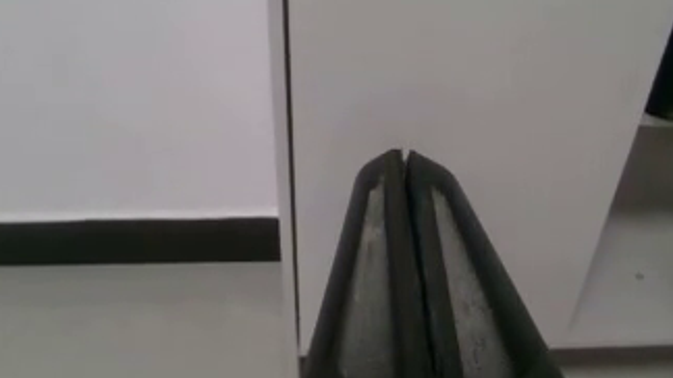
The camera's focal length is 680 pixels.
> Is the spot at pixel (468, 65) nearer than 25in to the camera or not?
yes
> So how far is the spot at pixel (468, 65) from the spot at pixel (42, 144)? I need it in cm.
51.8cm
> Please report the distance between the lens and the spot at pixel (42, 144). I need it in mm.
750mm
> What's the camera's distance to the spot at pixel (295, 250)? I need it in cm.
50.9cm
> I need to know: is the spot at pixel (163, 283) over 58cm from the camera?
yes
